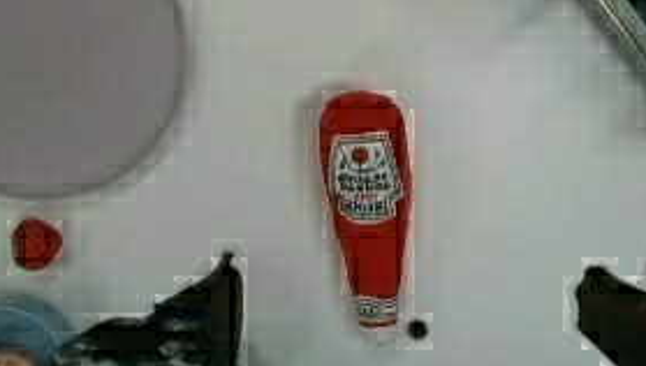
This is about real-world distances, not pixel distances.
Q1. How far are the spot at x=380, y=56 and the spot at x=441, y=265 from each other?
A1. The segment joining the spot at x=380, y=56 and the spot at x=441, y=265 has a length of 183mm.

Q2. Where along the depth axis is the spot at x=547, y=107, counting from the camera?
A2. The camera's distance to the spot at x=547, y=107 comes out to 625mm.

Q3. Estimate the distance that separates the spot at x=47, y=110 and the spot at x=223, y=144.
A3. The vector from the spot at x=47, y=110 to the spot at x=223, y=144 has a length of 149mm.

Q4. what is distance between the spot at x=547, y=107 and the spot at x=566, y=214
A4. Between the spot at x=547, y=107 and the spot at x=566, y=214, the distance is 92mm.

Q5. At what distance from the camera does the spot at x=223, y=144 appear?
A5. As far as I can tell, the spot at x=223, y=144 is 599mm from the camera.

Q6. Can you tell how far the spot at x=47, y=110 is from the camera?
A6. The photo places the spot at x=47, y=110 at a depth of 578mm.

